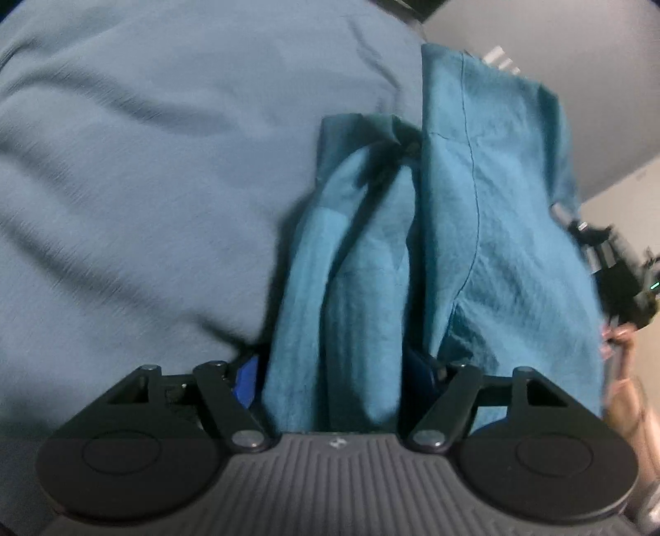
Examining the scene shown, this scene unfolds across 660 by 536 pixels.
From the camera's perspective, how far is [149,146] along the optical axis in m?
0.137

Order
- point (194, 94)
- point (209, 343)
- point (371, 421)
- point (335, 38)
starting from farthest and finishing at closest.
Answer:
point (335, 38)
point (194, 94)
point (209, 343)
point (371, 421)

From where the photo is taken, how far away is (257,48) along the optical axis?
232mm

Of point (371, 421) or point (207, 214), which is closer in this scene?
point (371, 421)

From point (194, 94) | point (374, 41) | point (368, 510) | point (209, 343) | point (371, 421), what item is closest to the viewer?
point (368, 510)

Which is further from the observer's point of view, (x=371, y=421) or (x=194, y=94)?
(x=194, y=94)

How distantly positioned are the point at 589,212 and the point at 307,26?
112.65 inches

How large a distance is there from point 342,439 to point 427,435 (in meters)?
0.019

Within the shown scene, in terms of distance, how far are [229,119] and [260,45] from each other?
134 mm

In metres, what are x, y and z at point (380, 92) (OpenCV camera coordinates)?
(0.053, -0.224, 0.324)

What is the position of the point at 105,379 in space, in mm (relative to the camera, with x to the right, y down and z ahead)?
(-96, 43, 94)

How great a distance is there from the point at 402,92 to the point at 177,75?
302mm

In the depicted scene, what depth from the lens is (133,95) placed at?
0.137m

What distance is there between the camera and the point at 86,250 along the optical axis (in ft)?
0.311

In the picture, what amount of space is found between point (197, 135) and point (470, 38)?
6.130ft

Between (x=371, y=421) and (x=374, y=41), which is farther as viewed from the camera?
(x=374, y=41)

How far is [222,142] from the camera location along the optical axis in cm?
17.3

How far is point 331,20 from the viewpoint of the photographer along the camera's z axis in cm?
37.9

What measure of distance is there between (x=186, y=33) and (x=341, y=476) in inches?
12.83

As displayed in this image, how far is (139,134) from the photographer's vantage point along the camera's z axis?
0.133 meters

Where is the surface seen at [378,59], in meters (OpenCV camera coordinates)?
(0.064, -0.340, 0.388)

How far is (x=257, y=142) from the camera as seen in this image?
0.191 metres

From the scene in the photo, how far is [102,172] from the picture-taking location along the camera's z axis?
0.367 feet
